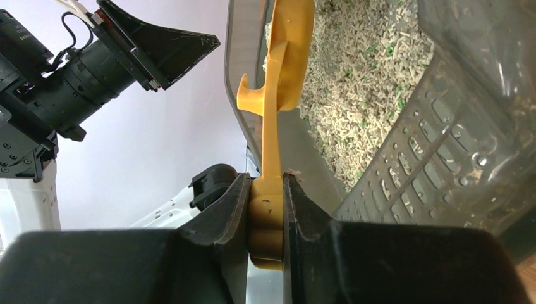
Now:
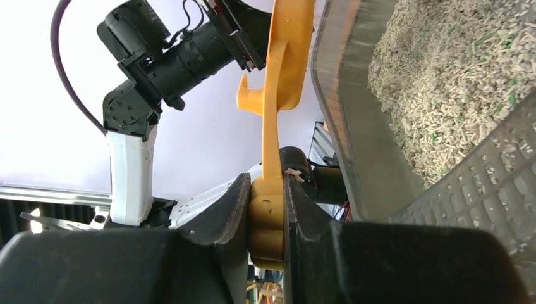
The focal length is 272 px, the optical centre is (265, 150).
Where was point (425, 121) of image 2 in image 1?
[337, 128]
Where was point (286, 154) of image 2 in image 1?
[216, 172]
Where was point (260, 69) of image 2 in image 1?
[165, 89]
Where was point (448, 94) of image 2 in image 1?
[350, 101]
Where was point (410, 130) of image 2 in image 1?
[326, 137]
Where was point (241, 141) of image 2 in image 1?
[173, 161]
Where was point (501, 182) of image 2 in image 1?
[393, 198]
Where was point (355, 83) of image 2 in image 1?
hidden
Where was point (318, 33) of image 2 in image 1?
[226, 48]
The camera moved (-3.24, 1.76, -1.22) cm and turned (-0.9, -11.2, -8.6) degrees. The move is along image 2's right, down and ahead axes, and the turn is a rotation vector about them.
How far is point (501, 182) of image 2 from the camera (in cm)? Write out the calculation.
Match in image 1: (393, 198)
Lens distortion: small
Without the rotation = (393, 198) rotated by (0.9, 11.2, 8.6) degrees = (455, 224)
Parallax in x = 455 - 501 = -46 px
Pixels from centre = 455 - 265 = 190 px
Depth = (focal length * move right - pixels from centre * move ahead) / parallax = (272 * (-3.24) - 190 * (-1.22)) / (-46) = (-881.28 - (-231.8)) / (-46) = -649.48 / (-46) = 14.1 cm
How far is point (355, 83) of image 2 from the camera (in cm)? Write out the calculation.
Match in image 1: hidden, so can't triangulate
Depth ≈ 40.5 cm
